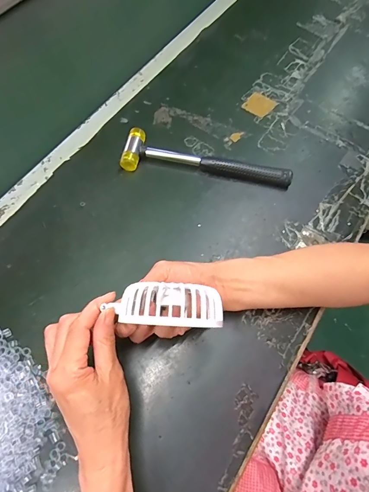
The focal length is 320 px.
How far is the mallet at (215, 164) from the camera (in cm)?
46.7
